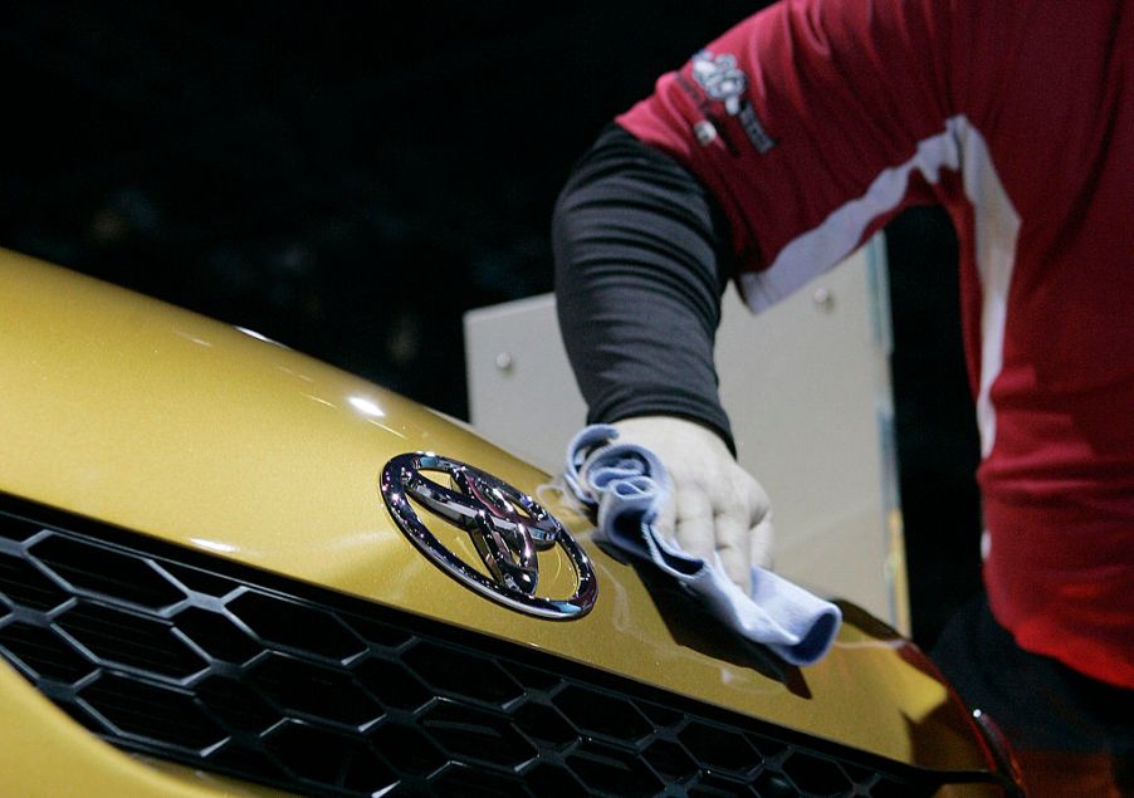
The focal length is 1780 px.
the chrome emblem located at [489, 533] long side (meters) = 0.14
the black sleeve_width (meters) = 0.14
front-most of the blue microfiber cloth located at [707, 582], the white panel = blue microfiber cloth
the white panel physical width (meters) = 0.55
